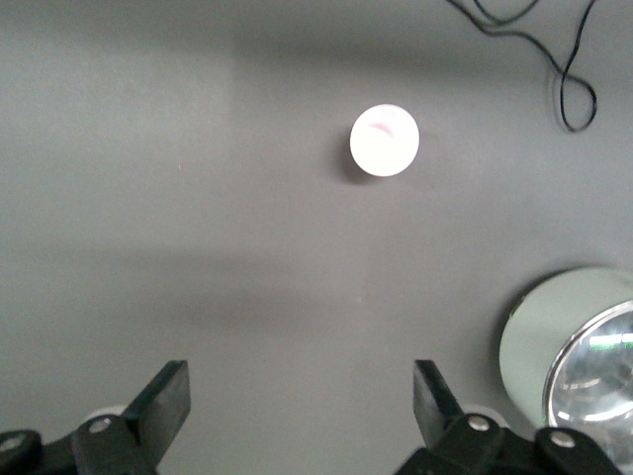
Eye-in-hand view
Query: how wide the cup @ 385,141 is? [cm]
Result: 8.5 cm
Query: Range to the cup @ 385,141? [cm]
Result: 50.2 cm
